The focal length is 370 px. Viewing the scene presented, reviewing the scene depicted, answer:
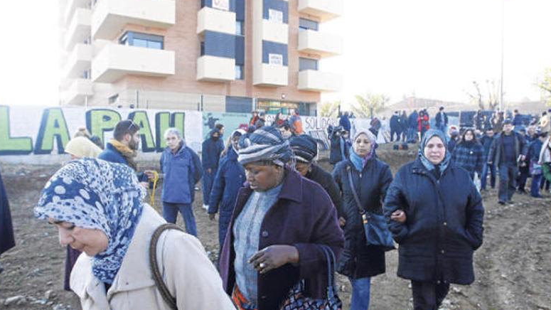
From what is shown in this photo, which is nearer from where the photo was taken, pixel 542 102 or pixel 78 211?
pixel 78 211

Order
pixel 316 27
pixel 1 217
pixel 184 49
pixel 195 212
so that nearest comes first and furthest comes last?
1. pixel 1 217
2. pixel 195 212
3. pixel 184 49
4. pixel 316 27

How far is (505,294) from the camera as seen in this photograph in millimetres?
4613

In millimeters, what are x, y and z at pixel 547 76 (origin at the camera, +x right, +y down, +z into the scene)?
(31601, -9124, 42804)

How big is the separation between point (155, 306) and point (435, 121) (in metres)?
22.1

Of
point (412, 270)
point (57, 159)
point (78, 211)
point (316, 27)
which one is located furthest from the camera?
point (316, 27)

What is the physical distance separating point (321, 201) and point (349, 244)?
59.8 inches

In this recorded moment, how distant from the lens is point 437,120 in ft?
66.7

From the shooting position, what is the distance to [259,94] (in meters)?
28.0

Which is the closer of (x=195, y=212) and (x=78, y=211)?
(x=78, y=211)

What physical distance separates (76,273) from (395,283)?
14.3ft

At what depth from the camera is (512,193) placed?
395 inches

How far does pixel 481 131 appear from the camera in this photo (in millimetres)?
20428

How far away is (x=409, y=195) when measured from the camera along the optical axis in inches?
124

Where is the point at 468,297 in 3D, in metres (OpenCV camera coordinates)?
(2.36, 1.75, 4.51)

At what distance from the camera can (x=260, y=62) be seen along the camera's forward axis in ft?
89.0

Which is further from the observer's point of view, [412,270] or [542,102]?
[542,102]

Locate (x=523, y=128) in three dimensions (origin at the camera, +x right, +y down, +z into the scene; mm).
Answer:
(11066, -1191, 16438)

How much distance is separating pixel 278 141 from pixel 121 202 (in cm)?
115

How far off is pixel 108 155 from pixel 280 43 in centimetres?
2530

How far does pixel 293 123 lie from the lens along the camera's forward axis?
15572 millimetres

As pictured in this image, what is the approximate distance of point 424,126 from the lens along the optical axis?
64.7 feet

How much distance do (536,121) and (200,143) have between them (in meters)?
16.1
